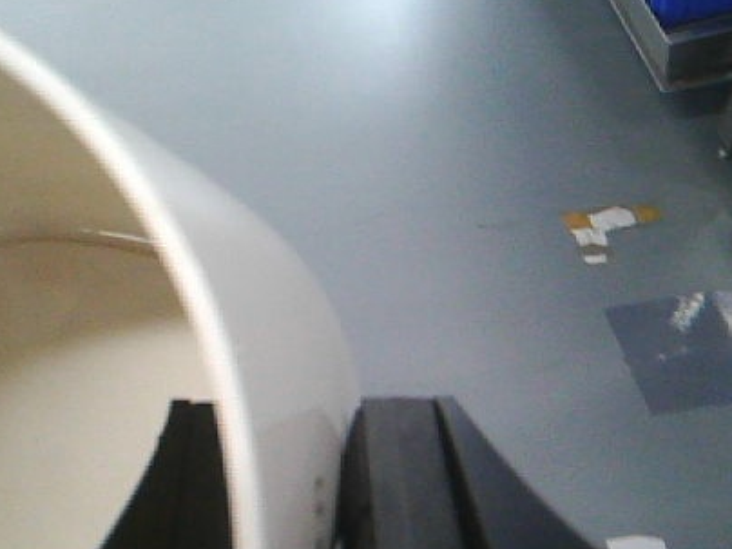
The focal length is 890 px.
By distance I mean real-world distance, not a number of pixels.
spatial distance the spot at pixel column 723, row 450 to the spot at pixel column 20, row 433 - 111.3 cm
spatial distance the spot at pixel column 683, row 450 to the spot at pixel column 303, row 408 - 114.0 cm
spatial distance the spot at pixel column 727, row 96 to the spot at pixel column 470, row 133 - 42.5 cm
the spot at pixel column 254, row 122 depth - 154.5 cm
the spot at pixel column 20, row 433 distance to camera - 18.1 cm
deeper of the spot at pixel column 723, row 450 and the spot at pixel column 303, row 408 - the spot at pixel column 723, row 450
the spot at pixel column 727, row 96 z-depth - 151.8 cm
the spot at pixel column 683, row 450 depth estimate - 115.6 cm
